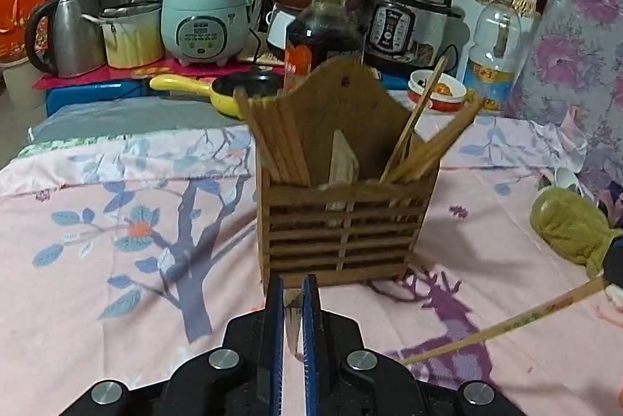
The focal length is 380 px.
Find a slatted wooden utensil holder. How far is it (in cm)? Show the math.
Position in the image: (350, 232)
Edge pixels: (346, 59), (350, 282)
Size in the image = sqrt((350 - 346)^2 + (282 - 59)^2) = 223 px
Physical size ≈ 20.0 cm
Distance = focal length * physical size / size in the image = 380 * 20.0 / 223 = 34.1 cm
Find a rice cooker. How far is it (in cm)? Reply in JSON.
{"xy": [204, 10], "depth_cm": 75.0}
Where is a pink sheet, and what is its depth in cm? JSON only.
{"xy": [57, 287], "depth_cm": 31.0}
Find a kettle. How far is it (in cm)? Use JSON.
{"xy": [75, 43], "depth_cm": 76.8}
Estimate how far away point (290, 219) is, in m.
0.296
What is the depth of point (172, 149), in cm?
51.7
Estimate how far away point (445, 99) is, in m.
0.643
